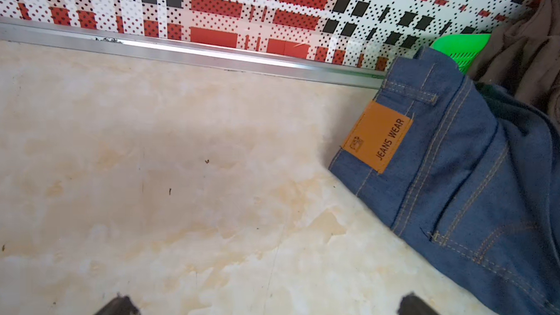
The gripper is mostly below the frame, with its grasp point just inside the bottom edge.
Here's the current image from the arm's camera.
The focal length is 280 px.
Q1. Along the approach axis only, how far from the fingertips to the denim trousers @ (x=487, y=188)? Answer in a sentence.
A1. In the pointing direction, the distance still to close between the jaws and the denim trousers @ (x=487, y=188) is 15.1 centimeters.

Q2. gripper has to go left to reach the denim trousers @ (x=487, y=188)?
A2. Nope.

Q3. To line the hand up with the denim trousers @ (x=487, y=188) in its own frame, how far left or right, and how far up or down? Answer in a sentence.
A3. The in-plane displacement from the gripper axis to the denim trousers @ (x=487, y=188) amounts to 20.3 centimeters right and 5.3 centimeters down.

